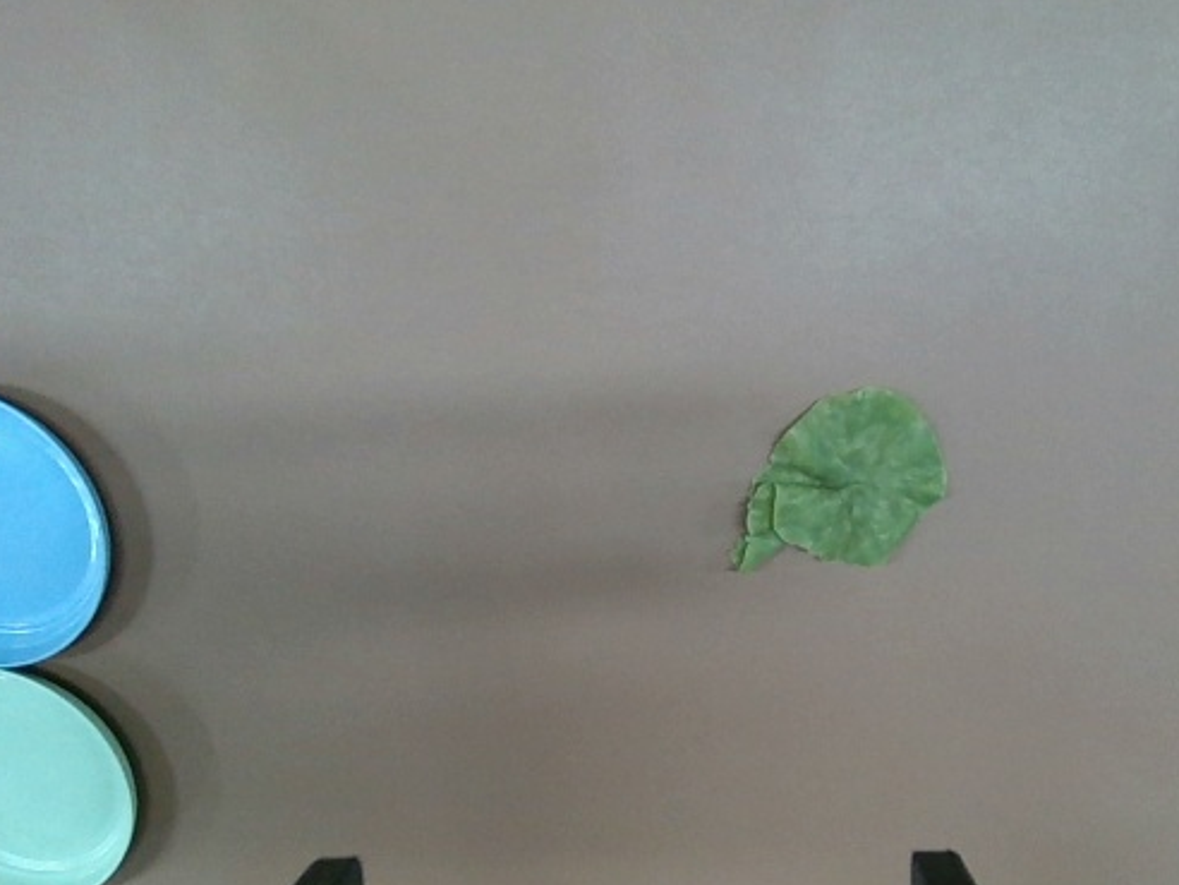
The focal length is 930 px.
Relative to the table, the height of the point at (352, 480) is 0.000 metres.
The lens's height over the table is 0.579 metres.
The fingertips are 0.438 metres off the table.
